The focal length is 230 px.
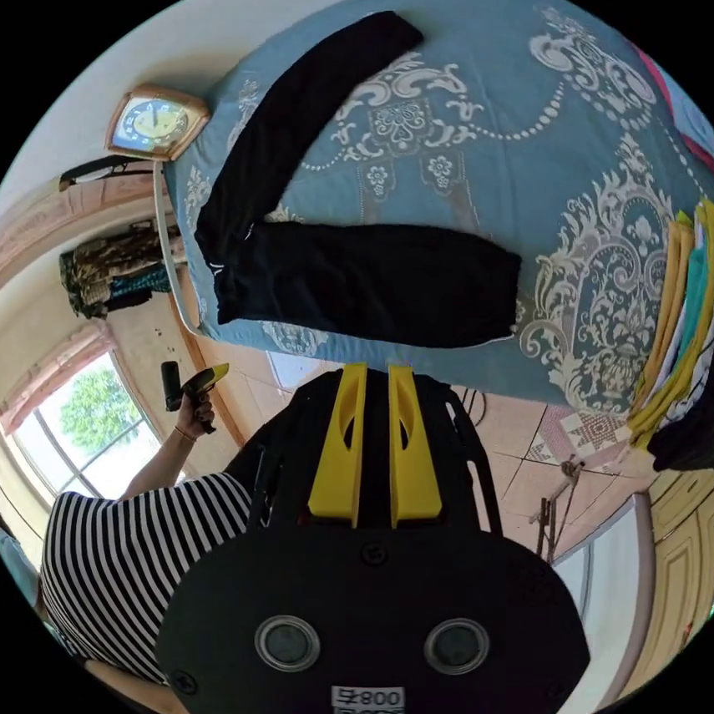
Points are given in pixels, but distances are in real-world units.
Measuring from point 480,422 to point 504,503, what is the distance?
65.6 cm

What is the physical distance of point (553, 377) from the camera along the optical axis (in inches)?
11.02

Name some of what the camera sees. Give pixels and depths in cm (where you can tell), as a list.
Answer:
- bed cover [473, 134]
- shorts [372, 283]: 38.2 cm
- clock [155, 124]

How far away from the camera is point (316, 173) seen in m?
0.354

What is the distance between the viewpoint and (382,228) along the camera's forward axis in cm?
33.8

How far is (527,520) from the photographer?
0.994 metres

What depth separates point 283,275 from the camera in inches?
18.87

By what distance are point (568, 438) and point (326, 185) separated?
3.912 ft

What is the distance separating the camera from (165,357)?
2.219m

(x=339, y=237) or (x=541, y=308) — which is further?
(x=339, y=237)

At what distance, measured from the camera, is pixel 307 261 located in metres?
0.436

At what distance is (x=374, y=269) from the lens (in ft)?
1.216

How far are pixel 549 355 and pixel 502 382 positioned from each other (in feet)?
0.291

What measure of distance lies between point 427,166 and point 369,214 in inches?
4.70

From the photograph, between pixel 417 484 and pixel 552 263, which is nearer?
pixel 417 484

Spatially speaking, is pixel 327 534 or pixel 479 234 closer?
pixel 327 534

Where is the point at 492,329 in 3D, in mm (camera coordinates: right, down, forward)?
(196, -43, 304)

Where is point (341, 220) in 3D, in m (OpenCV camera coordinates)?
(-0.029, -0.240, 0.376)
